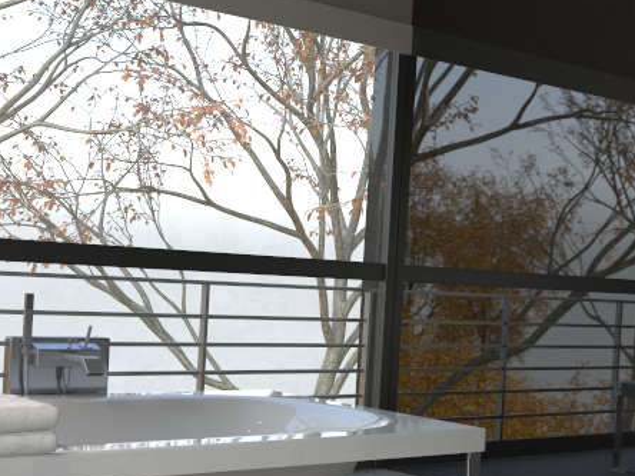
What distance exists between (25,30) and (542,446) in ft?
11.9

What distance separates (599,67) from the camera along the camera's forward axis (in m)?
5.64

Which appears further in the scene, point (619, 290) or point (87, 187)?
point (87, 187)

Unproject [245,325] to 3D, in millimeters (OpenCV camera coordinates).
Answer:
(-441, 543, 7961)

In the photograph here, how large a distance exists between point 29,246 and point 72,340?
2.25 feet

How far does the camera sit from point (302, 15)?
626 cm

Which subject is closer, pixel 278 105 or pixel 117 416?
pixel 117 416

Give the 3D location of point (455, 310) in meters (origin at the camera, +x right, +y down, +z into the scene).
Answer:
(0.69, 0.36, 6.30)

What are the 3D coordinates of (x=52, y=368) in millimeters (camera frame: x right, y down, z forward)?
(-996, 497, 4955)

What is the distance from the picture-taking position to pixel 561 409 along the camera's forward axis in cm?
569

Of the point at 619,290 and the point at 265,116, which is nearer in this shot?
the point at 619,290

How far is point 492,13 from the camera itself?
6216 mm

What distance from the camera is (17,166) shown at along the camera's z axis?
703 cm

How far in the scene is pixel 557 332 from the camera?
575 centimetres

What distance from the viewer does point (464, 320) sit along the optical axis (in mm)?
6242

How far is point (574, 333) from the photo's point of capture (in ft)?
18.6

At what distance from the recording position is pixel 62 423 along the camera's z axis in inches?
185

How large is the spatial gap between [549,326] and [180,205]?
2.70 metres

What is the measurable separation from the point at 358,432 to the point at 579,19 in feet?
8.27

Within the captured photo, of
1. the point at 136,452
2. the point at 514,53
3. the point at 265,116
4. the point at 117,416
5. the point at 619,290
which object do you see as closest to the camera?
the point at 136,452

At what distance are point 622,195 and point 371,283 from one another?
5.42 meters

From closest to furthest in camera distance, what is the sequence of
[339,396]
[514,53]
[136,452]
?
[136,452]
[514,53]
[339,396]

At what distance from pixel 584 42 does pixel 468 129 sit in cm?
82
